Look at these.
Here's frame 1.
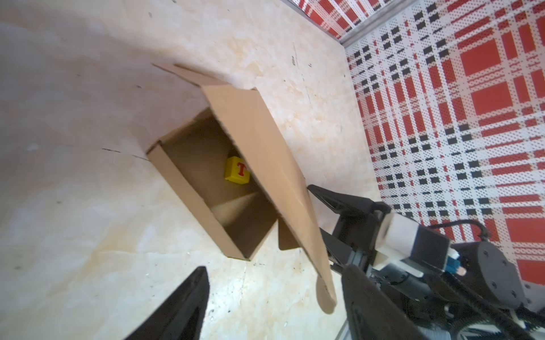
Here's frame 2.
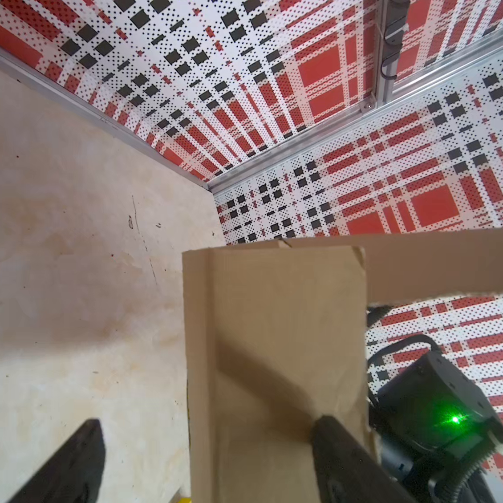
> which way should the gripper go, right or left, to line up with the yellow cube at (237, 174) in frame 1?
left
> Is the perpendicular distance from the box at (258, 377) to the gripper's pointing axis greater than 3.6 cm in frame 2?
no
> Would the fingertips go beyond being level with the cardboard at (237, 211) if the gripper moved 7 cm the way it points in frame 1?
no
